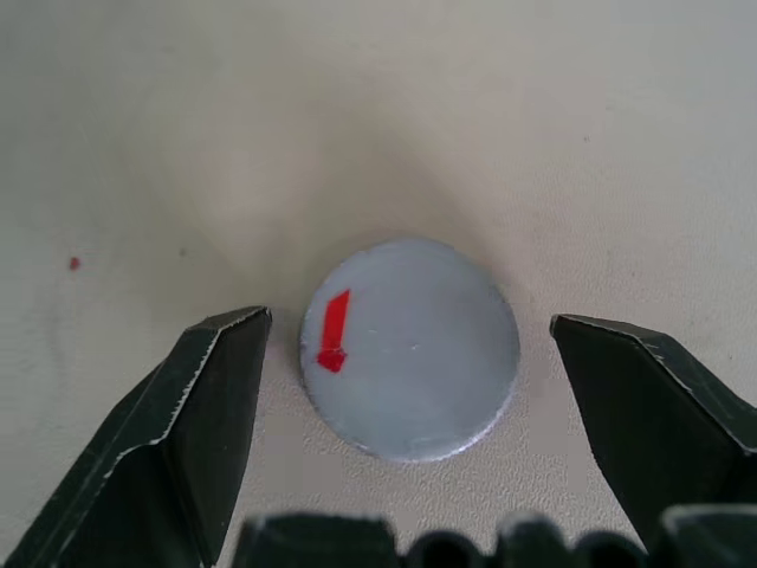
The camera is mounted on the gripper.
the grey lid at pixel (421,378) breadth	48 millimetres
